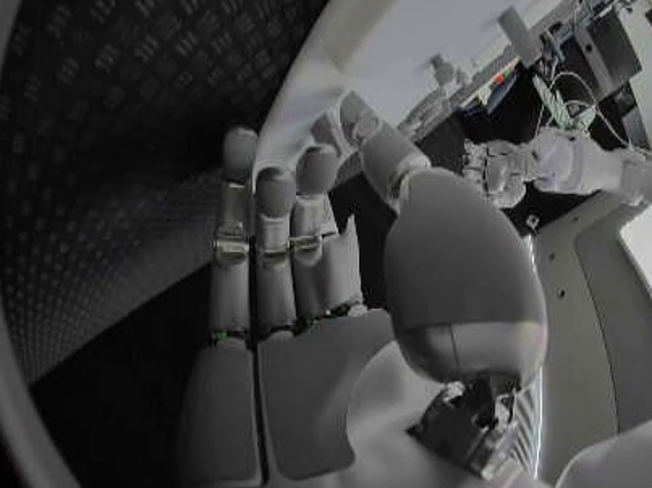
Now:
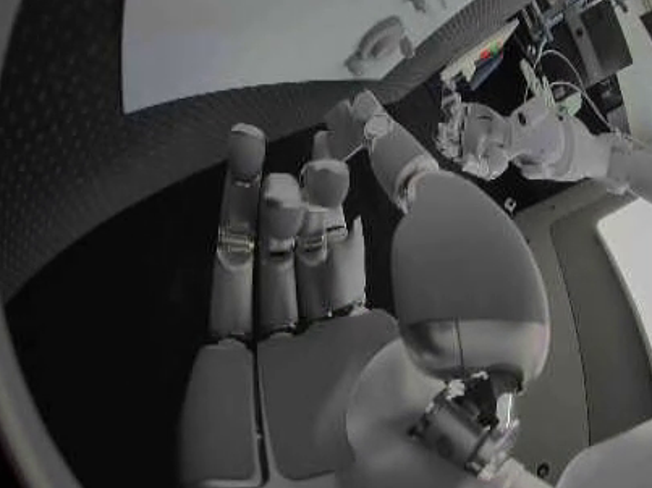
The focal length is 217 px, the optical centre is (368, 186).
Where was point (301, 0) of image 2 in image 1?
[383, 105]
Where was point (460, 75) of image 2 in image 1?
[476, 99]
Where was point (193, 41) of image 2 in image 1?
[306, 147]
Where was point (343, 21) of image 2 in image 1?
[404, 107]
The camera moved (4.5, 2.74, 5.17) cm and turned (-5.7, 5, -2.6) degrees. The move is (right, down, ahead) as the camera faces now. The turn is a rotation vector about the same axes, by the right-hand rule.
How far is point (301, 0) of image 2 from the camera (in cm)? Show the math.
Same point in image 1: (383, 105)
Lens distortion: too large to triangulate
Estimated depth ≈ 12.1 cm
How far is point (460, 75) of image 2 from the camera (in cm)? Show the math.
Same point in image 1: (476, 99)
Lens distortion: too large to triangulate
Estimated depth ≈ 174.0 cm
